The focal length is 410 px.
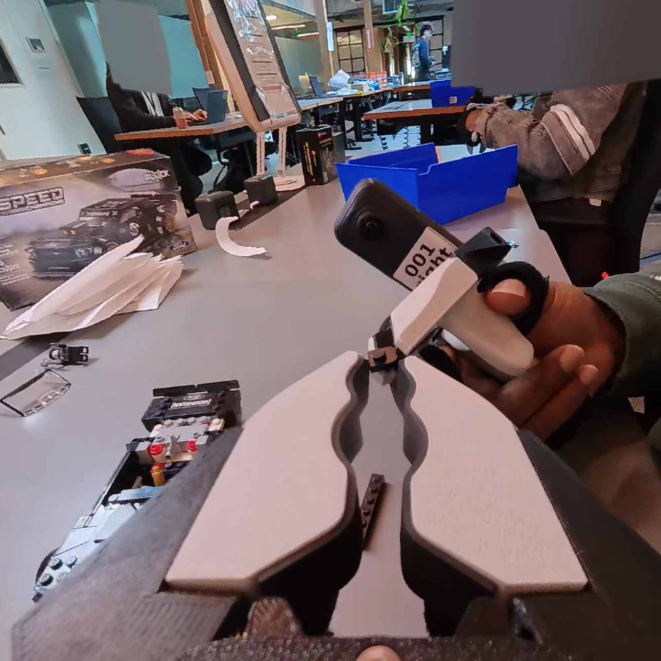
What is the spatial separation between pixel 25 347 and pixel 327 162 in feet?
3.141

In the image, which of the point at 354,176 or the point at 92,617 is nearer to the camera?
the point at 92,617

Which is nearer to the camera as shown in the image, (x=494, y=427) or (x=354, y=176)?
(x=494, y=427)

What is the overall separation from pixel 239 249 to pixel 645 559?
70.7cm

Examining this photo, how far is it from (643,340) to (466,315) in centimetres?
16.1

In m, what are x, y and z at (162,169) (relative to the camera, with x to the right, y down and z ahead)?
(-0.232, -0.225, 0.676)

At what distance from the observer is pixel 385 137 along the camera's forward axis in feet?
10.600

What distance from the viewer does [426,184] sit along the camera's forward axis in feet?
2.241

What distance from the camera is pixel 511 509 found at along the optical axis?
6.7 cm

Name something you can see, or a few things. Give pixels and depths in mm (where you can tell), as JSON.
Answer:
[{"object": "black plate strip", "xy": [372, 502]}, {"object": "blue bin", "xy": [431, 181], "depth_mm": 689}, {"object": "partly built black car", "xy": [171, 430], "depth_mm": 290}, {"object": "grey table", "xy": [267, 303], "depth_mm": 523}]

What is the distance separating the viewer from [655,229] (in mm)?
2552

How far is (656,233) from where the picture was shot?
2.471 m

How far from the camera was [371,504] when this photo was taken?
0.746 ft

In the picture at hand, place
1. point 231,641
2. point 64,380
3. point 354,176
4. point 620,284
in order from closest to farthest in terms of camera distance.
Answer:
point 231,641
point 620,284
point 64,380
point 354,176

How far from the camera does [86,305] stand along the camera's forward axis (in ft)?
1.715

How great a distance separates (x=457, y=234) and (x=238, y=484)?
689mm

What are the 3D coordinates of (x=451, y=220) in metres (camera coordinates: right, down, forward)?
(0.230, -0.197, 0.765)

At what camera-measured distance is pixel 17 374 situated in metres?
0.453
